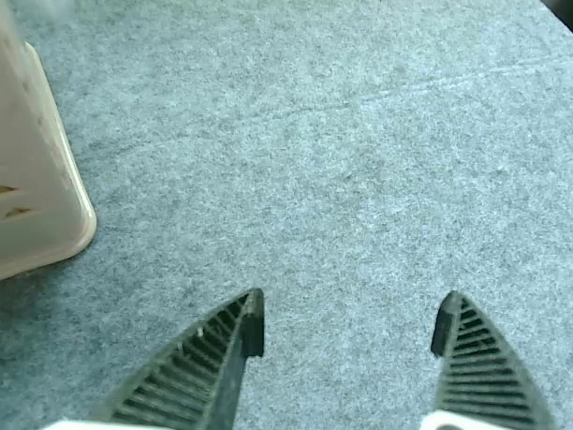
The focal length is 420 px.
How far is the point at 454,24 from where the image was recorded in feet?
1.146

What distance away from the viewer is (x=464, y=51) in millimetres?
336

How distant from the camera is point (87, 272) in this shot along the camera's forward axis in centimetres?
20.0

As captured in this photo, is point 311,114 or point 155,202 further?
point 311,114

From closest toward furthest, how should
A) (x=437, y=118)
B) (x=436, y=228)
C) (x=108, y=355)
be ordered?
1. (x=108, y=355)
2. (x=436, y=228)
3. (x=437, y=118)

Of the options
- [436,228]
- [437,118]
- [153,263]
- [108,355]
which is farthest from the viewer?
[437,118]

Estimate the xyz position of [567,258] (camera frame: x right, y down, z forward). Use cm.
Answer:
(17.7, 2.7, 26.3)

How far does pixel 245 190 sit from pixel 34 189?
10.5 cm

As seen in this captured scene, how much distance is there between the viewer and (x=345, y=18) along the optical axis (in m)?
0.324

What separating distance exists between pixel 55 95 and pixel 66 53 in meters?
0.032

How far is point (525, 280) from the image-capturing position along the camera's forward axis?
0.816 feet

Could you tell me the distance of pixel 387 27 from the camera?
32.9 cm

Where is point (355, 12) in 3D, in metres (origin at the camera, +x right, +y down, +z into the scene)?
(0.053, -0.157, 0.329)

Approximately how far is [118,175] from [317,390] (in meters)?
0.148

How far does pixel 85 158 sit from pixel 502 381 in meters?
0.214

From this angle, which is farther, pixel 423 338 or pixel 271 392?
pixel 423 338

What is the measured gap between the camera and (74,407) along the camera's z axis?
0.576 feet

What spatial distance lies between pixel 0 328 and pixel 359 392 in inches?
6.38

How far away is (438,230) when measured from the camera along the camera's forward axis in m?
0.252

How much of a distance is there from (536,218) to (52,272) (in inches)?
11.06

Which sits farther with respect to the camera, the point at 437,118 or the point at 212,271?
the point at 437,118

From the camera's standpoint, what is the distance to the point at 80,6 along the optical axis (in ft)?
0.894

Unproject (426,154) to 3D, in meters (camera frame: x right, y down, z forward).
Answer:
(0.092, -0.040, 0.277)
